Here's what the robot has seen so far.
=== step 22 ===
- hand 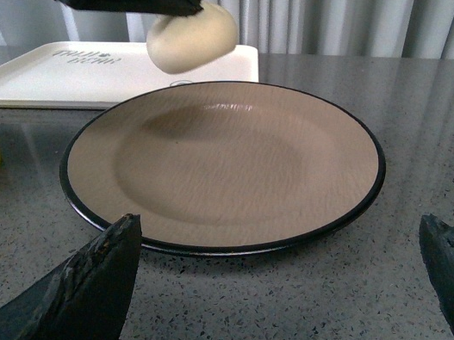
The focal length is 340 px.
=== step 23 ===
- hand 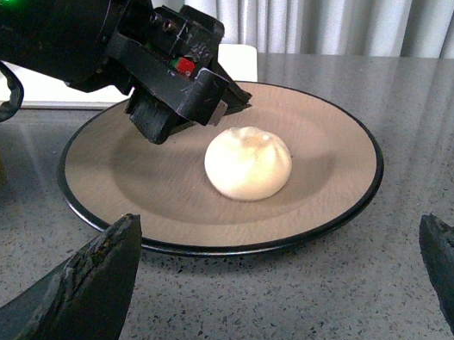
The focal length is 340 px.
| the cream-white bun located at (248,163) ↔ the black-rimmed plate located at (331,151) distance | 82 mm. |
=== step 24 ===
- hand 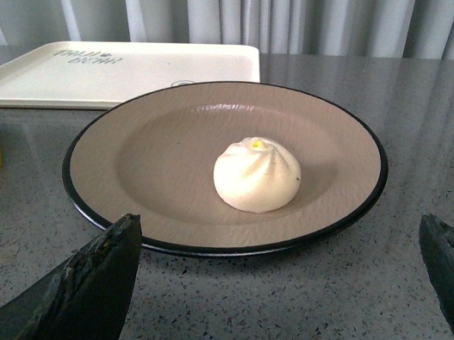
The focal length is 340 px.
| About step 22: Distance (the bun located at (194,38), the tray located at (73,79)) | 345 mm. |
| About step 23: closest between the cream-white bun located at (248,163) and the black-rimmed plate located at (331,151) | The cream-white bun. |
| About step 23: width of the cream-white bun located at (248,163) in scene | 58 mm. |
